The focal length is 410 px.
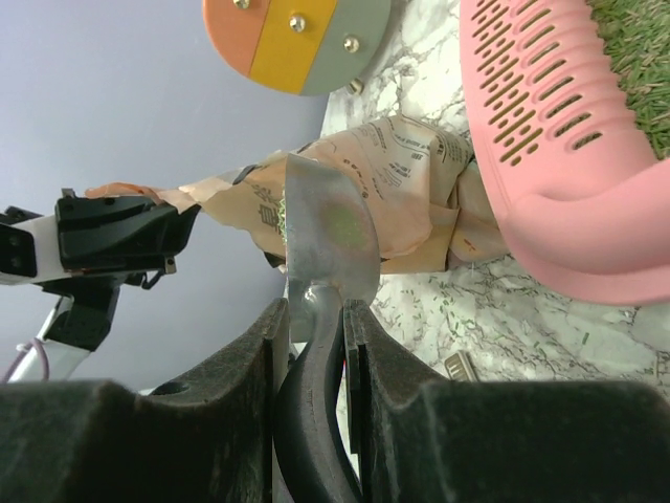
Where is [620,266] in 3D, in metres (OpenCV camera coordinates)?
(0.108, 0.005, 0.156)

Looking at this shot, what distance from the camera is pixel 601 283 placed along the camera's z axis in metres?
0.166

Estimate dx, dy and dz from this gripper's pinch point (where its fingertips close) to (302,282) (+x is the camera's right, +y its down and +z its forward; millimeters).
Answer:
(-6, -7, 6)

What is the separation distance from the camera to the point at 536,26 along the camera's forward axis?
214 mm

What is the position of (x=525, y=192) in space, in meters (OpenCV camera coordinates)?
(0.090, -0.029, 0.196)

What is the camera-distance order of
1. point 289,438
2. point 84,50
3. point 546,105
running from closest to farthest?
point 289,438 → point 546,105 → point 84,50

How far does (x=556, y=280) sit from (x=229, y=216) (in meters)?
0.196

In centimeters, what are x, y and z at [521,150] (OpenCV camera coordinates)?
(9.3, -5.1, 20.5)

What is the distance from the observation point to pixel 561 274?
18.3 cm

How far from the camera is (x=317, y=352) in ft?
0.372

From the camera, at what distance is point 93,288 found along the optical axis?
44.8cm

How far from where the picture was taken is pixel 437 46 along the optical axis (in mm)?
467

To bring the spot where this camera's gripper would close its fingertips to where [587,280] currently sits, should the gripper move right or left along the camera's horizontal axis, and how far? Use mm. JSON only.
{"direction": "right", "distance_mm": 112}

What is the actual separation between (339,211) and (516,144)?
0.104m

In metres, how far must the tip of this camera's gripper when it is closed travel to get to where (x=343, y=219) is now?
0.040

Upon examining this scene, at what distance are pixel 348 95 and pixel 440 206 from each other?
0.462 m

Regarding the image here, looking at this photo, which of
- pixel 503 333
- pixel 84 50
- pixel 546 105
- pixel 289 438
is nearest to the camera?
pixel 289 438

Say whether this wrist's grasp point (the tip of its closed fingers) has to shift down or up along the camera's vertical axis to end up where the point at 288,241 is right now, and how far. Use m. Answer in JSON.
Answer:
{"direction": "up", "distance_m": 0.023}

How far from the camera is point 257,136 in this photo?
817mm

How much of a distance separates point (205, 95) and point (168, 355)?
0.551 m

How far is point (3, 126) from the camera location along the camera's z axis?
26.90 inches

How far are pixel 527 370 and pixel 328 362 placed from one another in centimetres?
23.7

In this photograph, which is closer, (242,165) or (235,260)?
(242,165)

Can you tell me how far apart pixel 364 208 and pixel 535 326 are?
7.28 inches

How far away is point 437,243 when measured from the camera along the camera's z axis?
0.339 meters

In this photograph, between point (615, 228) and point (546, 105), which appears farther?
point (546, 105)
